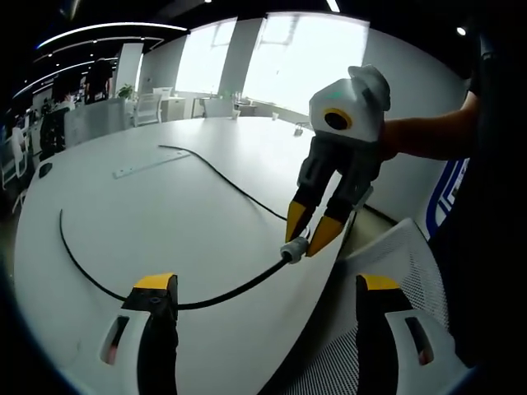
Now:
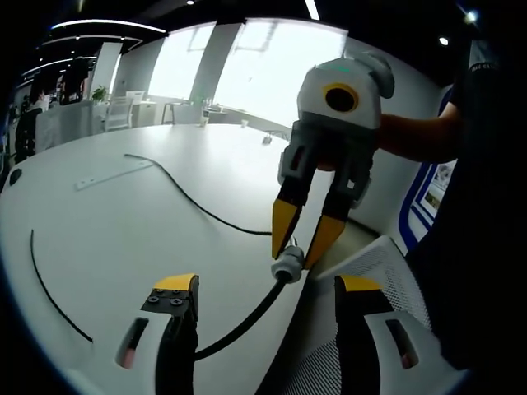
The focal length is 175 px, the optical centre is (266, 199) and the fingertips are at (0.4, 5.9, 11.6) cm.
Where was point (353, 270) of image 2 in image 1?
[380, 251]
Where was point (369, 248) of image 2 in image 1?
[394, 231]
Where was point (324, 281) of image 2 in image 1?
[352, 261]
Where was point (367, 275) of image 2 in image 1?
[393, 255]
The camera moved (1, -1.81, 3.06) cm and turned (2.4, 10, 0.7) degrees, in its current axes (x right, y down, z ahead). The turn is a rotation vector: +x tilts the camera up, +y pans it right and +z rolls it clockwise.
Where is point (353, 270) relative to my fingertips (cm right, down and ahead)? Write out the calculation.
Match in image 1: (380, 251)
Lens distortion: too large to triangulate
Estimated depth ~ 26.4 cm
Right of the camera ~ 15.6 cm
Down from the camera ~ 12.6 cm
From the fingertips = (right, down, depth) - fingertips = (15.6, 12.6, 26.4) - (0.4, 5.9, 11.6) = (15.2, 6.7, 14.8) cm
Between the fingers? no
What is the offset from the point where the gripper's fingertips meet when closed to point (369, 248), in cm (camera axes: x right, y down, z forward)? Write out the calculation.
Match in image 1: (394, 231)
Lens distortion: too large to triangulate
Estimated depth ~ 25.8 cm
Right of the camera ~ 18.0 cm
Down from the camera ~ 8.7 cm
From the fingertips = (right, down, depth) - fingertips = (18.0, 8.7, 25.8) - (0.4, 5.9, 11.6) = (17.6, 2.8, 14.2) cm
Between the fingers? no
